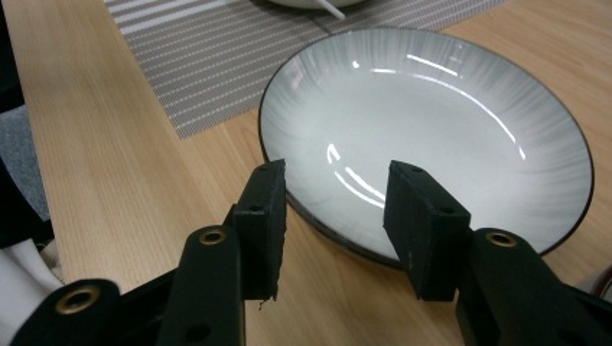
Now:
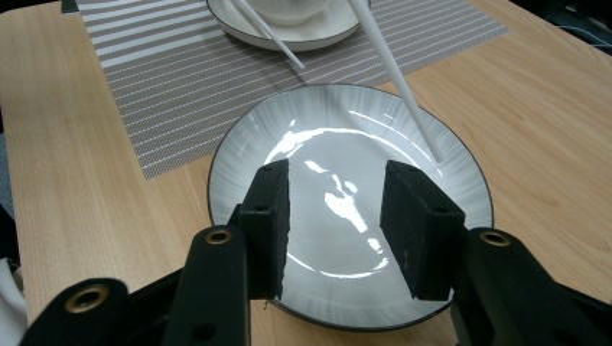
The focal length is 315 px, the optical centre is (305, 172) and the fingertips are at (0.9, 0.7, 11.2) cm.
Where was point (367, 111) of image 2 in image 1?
[418, 56]
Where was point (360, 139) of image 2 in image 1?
[412, 85]
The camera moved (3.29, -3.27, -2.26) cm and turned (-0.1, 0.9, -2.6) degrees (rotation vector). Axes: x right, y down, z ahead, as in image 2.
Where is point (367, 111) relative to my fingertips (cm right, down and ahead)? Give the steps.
Same point in image 1: (418, 56)
Lens distortion: small
Corrected for the turn = (418, 56) rotated by (0.1, -0.9, 2.6) degrees = (418, 61)
Disparity in x = 418 − 367 = 51 px
Pixels from centre = 418 − 305 = 113 px
Depth = (focal length × move right − pixels from centre × move ahead) / disparity = (315 × 3.29 − 113 × (-2.26)) / 51 = (1036.35 − (-255.38)) / 51 = 1291.73 / 51 = 25.3 cm
Right of the camera = (x − centre x) × depth / focal length = (367 − 305) × 25.3 / 315 = 5.0 cm
Down from the camera = (y − centre y) × depth / focal length = (111 − 172) × 25.3 / 315 = -4.9 cm
Offset = (right, down, depth) − fingertips = (5.0, -4.9, 25.3) − (0.9, 0.7, 11.2) = (4.1, -5.6, 14.1) cm
Between the fingers? no
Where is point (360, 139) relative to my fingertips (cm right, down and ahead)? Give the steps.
Same point in image 1: (412, 85)
Lens distortion: small
Corrected for the turn = (412, 85) rotated by (0.1, -0.9, 2.6) degrees = (410, 90)
Disparity in x = 410 − 360 = 50 px
Pixels from centre = 410 − 305 = 105 px
Depth = (focal length × move right − pixels from centre × move ahead) / disparity = (315 × 3.29 − 105 × (-2.26)) / 50 = (1036.35 − (-237.3)) / 50 = 1273.65 / 50 = 25.5 cm
Right of the camera = (x − centre x) × depth / focal length = (360 − 305) × 25.5 / 315 = 4.5 cm
Down from the camera = (y − centre y) × depth / focal length = (139 − 172) × 25.5 / 315 = -2.7 cm
Offset = (right, down, depth) − fingertips = (4.5, -2.7, 25.5) − (0.9, 0.7, 11.2) = (3.6, -3.4, 14.3) cm
Between the fingers? no
